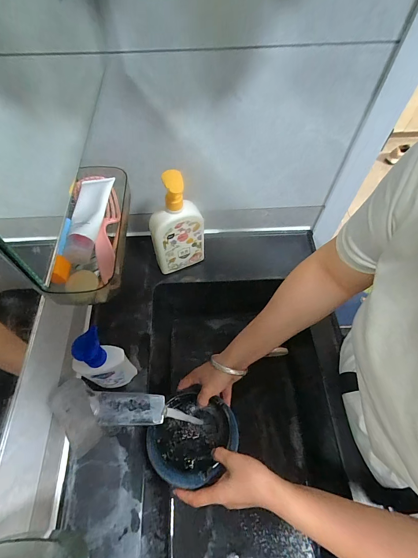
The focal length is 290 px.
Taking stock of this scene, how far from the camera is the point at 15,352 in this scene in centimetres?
44.8

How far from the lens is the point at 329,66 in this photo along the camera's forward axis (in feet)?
1.370

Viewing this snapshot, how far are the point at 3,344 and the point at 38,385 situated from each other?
0.086 m

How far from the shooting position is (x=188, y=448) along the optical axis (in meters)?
0.451

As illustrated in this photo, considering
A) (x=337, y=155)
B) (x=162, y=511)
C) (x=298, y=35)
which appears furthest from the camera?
(x=337, y=155)

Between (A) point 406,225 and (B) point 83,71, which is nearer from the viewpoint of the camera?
(A) point 406,225

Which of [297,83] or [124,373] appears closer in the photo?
[297,83]

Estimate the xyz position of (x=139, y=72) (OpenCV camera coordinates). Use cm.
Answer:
(-9.7, -28.9, 41.2)

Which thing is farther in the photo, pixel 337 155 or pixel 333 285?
pixel 337 155

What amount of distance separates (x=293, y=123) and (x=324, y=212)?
24.3 cm

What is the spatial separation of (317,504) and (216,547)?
0.294 m

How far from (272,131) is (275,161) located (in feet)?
0.206

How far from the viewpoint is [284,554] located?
0.490 meters

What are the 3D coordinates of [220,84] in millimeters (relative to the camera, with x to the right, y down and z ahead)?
(16, -285, 431)

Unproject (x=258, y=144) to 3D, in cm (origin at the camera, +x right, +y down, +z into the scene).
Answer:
(8.7, -23.3, 51.1)

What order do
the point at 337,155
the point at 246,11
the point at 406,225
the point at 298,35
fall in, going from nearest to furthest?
the point at 406,225
the point at 246,11
the point at 298,35
the point at 337,155

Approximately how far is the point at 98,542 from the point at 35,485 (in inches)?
5.33

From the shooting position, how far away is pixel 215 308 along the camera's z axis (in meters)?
0.687

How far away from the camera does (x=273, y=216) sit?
0.670 metres

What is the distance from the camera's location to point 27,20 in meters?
0.362

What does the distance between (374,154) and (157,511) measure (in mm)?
727

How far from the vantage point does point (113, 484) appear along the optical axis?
44.1 centimetres

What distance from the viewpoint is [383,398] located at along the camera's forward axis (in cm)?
27.6
